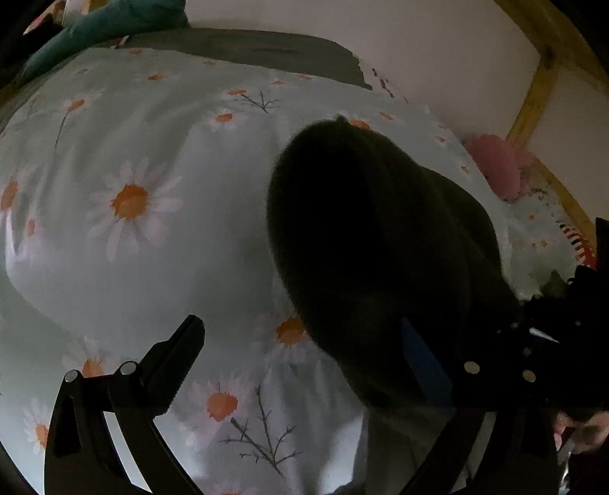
Which is closer: the quilt at <132, 266>, the spot at <475, 156>?

The quilt at <132, 266> is closer.

How far is the spot at <259, 179> from me, looking through this camera?

16.8 centimetres or so.

How far into the scene is the spot at <298, 425>, counting from the camera?

Around 12.1 centimetres.

Which of these is closer to the viewer: the spot at <192, 192> or the spot at <123, 295>?

The spot at <123, 295> is closest.

Depth of the spot at <445, 122> from the viewer?

Somewhere near 84.6 centimetres.

